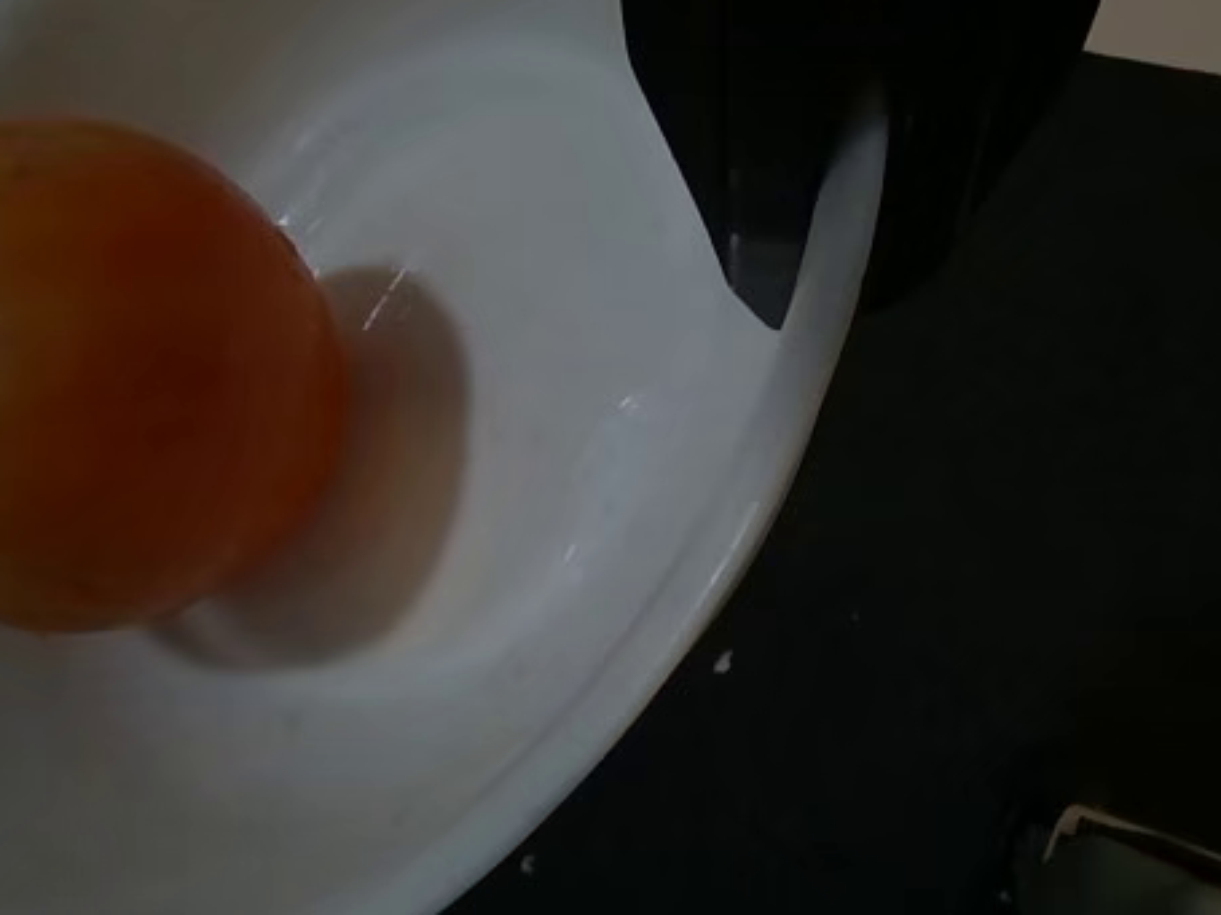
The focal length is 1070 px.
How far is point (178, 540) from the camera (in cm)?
12.6
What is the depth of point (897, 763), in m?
0.36
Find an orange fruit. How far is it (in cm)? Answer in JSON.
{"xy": [100, 377], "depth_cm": 11.9}
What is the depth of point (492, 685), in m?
0.13
